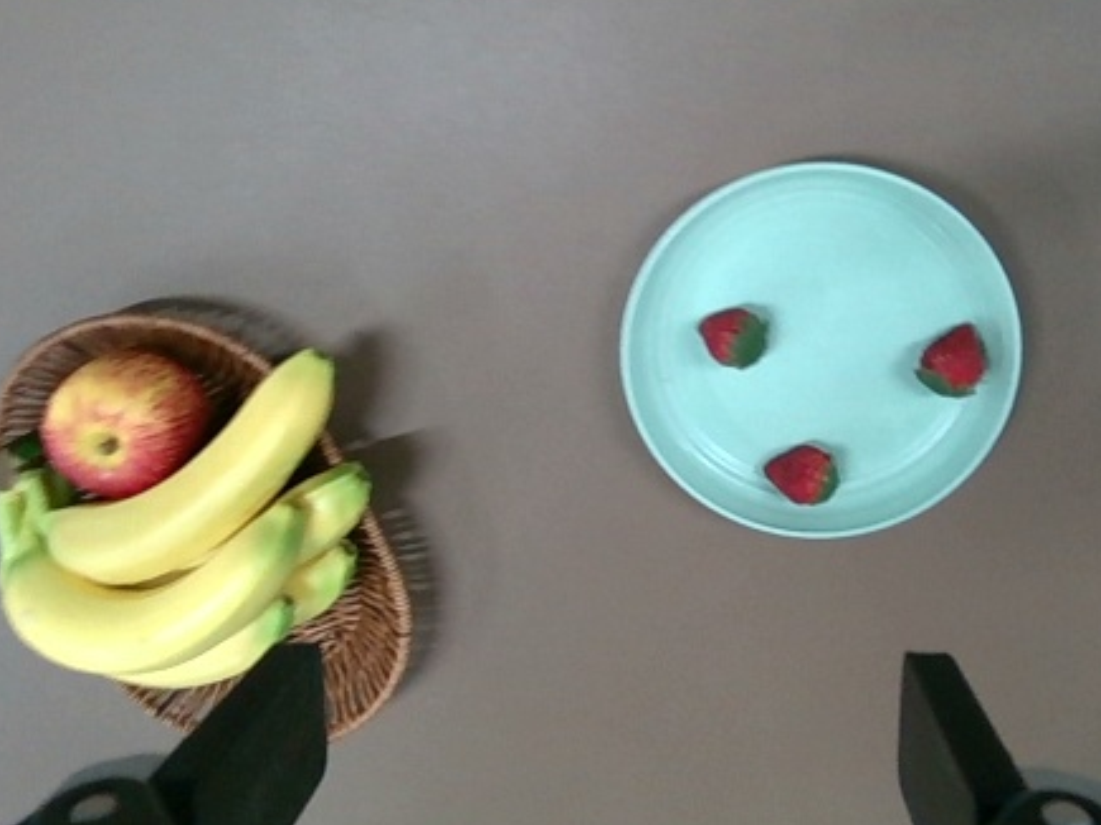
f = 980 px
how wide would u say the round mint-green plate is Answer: Just about 7.8 inches.
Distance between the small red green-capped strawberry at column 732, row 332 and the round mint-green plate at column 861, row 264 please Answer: They're about 3.0 inches apart.
